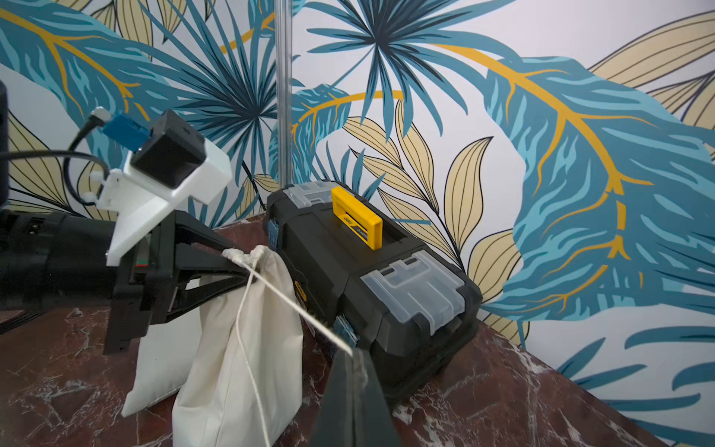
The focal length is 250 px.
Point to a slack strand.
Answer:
(244, 351)

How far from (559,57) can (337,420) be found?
514 millimetres

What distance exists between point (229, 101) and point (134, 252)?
611 millimetres

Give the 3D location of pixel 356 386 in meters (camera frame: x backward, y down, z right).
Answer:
(-0.074, 0.046, 0.001)

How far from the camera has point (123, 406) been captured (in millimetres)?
317

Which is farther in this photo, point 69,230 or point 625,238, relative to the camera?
point 625,238

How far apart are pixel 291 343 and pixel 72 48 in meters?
0.605

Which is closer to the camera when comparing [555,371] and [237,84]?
[555,371]

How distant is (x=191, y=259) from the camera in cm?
18.9

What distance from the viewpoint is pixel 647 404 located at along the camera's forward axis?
0.410 metres

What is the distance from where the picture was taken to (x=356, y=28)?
0.562 meters

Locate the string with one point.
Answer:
(294, 305)

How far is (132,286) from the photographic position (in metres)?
0.153

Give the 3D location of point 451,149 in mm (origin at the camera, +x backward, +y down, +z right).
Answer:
(-504, -132, 201)

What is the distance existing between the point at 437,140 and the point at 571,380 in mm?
499

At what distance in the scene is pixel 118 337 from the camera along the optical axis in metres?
0.164

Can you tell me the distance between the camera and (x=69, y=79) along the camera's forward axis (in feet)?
1.463

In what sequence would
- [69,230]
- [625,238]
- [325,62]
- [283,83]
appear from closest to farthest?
[69,230], [625,238], [325,62], [283,83]

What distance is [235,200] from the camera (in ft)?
2.586
